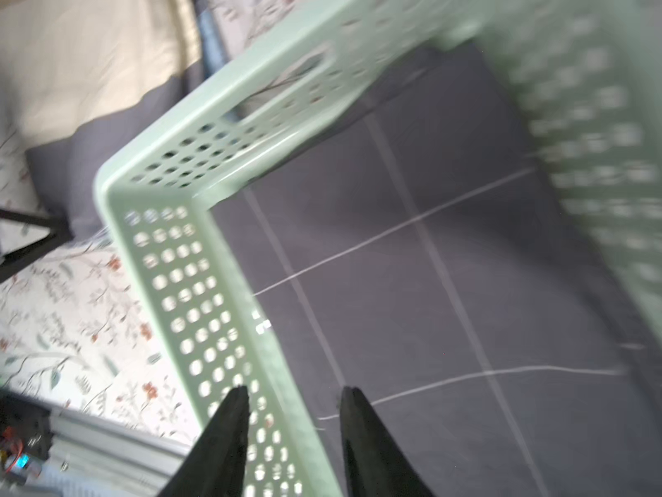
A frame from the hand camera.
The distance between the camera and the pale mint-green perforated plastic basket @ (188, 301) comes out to 19 centimetres.
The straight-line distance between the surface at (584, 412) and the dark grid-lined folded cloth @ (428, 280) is 10 centimetres.
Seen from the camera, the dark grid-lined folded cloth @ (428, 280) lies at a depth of 17 centimetres.
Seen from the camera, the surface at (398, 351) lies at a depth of 18 centimetres.
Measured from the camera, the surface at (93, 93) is 22 centimetres away.
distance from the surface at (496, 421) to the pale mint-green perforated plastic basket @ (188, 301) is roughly 21 centimetres
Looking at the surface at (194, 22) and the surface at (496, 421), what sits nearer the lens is the surface at (496, 421).
